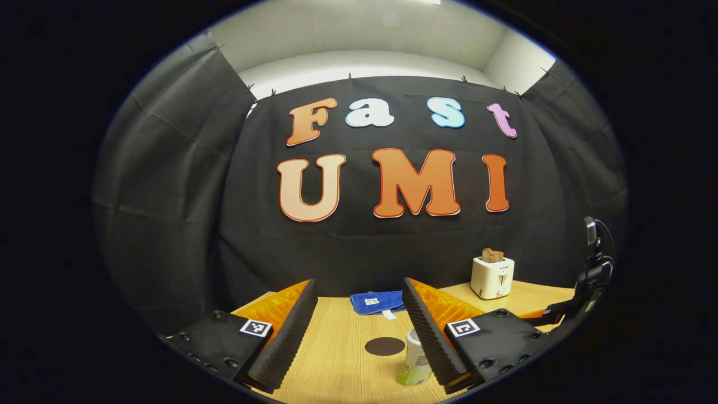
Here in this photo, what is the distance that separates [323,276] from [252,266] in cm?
33.1

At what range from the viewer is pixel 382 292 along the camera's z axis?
63.9cm

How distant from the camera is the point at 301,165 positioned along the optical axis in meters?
0.739

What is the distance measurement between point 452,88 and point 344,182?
1004 millimetres

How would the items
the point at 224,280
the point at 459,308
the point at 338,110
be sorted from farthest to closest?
the point at 338,110 > the point at 224,280 > the point at 459,308

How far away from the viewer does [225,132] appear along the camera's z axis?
29.15 inches

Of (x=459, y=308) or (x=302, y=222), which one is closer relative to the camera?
(x=459, y=308)

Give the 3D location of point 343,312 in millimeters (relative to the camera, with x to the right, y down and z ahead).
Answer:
(-53, 425, 515)

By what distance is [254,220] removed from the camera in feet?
2.265

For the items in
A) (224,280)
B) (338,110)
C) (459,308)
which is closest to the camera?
(459,308)

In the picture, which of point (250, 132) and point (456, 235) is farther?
point (250, 132)

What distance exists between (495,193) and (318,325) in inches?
35.47

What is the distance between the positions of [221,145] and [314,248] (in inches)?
31.43

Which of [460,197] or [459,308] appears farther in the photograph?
[460,197]

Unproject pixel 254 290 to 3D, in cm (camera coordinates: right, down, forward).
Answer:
(-47.5, 45.1, 63.0)

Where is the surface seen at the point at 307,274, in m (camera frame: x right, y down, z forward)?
(-0.203, 0.318, 0.643)

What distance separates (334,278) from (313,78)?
61.55 inches

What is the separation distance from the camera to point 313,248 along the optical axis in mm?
655

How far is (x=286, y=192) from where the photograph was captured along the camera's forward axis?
712 millimetres

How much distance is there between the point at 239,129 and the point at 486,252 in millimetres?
1507

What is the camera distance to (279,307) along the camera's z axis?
3.54 inches

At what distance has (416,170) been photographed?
68.1cm

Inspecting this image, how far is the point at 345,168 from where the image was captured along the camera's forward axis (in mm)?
716
